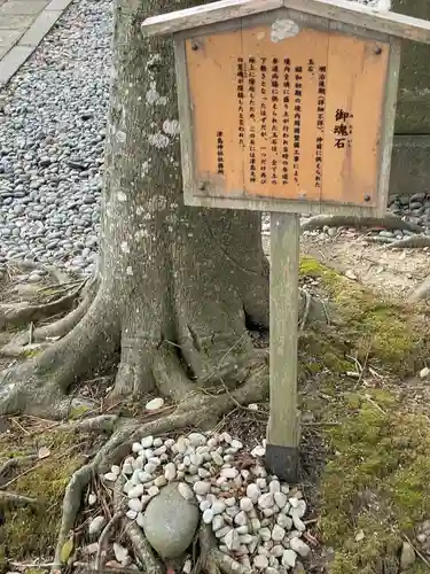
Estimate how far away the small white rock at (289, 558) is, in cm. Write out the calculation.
Edge pixels: (289, 549), (289, 567)
Physical size ≈ 7.5 cm
Size in pixels = 567 - 549 = 18 px
Focal length ≈ 760 px
Depth = focal length * physical size / size in pixels = 760 * 7.5 / 18 = 316.7 cm
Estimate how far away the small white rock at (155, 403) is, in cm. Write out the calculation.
Edge pixels: (145, 410), (164, 400)
Physical size ≈ 10.2 cm
Size in pixels = sqrt((164 - 145)^2 + (410 - 400)^2) = 21 px
Depth = focal length * physical size / size in pixels = 760 * 10.2 / 21 = 369.1 cm
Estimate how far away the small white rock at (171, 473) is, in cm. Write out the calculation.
Edge pixels: (170, 462), (170, 482)
Physical size ≈ 8.4 cm
Size in pixels = 482 - 462 = 20 px
Depth = focal length * physical size / size in pixels = 760 * 8.4 / 20 = 319.2 cm
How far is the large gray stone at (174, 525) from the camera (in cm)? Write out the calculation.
Edge pixels: (170, 483), (170, 559)
Physical size ≈ 30.7 cm
Size in pixels = 559 - 483 = 76 px
Depth = focal length * physical size / size in pixels = 760 * 30.7 / 76 = 307.0 cm
